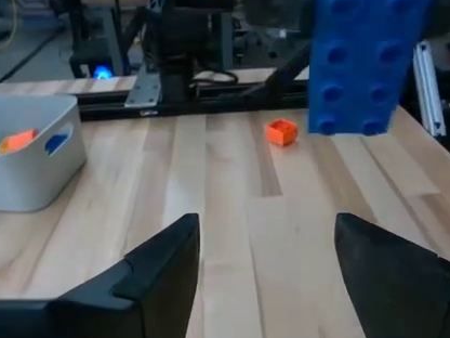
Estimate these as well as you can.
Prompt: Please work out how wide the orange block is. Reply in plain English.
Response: The estimated width of the orange block is 4.3 cm.

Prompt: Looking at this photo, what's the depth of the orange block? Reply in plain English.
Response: The depth of the orange block is 46.9 cm.

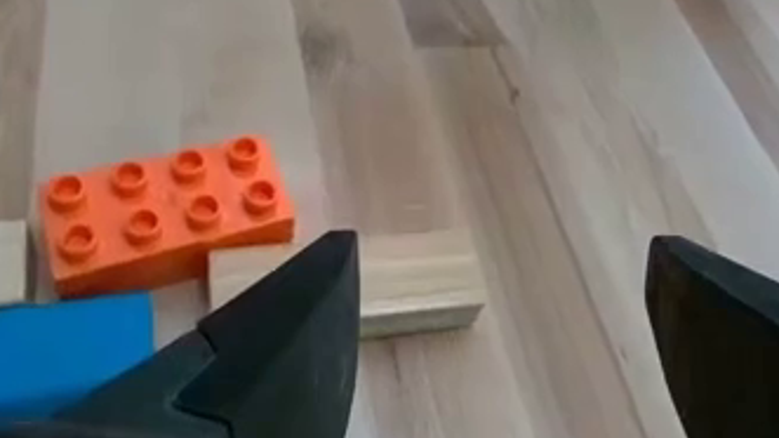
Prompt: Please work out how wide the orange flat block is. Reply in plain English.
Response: The estimated width of the orange flat block is 3.5 cm.

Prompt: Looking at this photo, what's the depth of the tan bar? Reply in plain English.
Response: The depth of the tan bar is 21.4 cm.

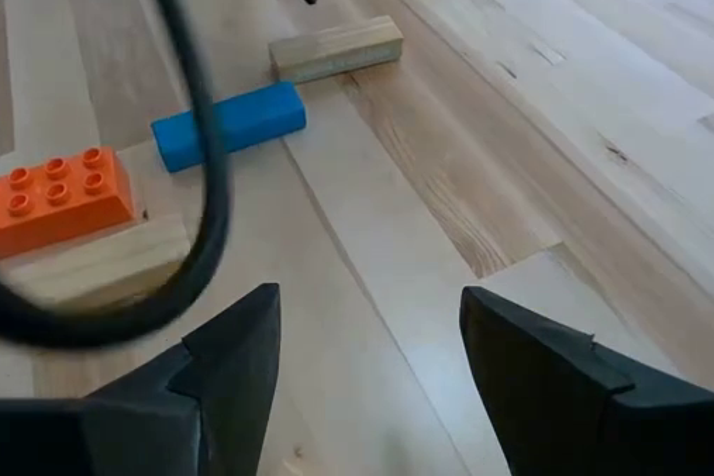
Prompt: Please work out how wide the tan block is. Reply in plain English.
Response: The estimated width of the tan block is 2.7 cm.

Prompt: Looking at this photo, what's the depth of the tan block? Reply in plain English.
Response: The depth of the tan block is 25.7 cm.

